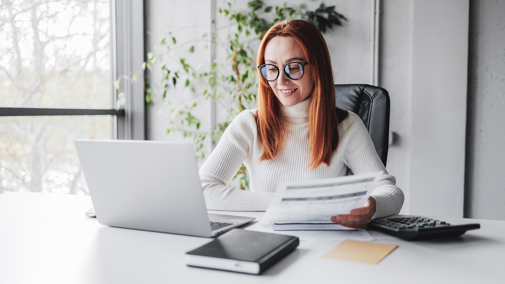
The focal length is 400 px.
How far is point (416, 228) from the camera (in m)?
0.875
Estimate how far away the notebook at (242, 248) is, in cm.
74.2
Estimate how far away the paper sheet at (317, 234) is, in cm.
91.6
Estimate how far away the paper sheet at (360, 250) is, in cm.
79.8
